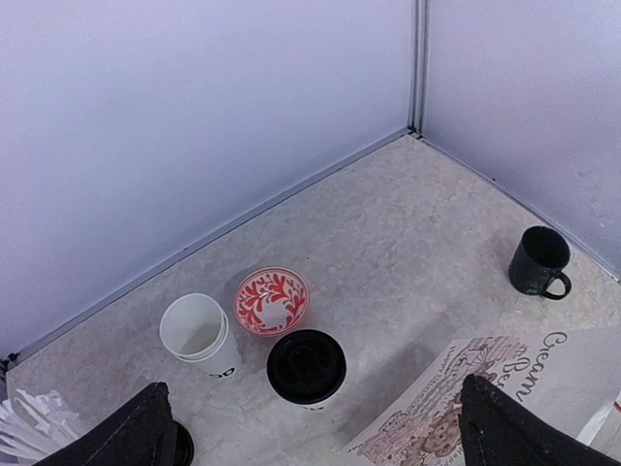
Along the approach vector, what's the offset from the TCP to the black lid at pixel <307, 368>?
18.9 cm.
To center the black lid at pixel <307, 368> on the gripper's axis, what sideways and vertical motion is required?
Left by 0.5 cm, down by 19.8 cm.
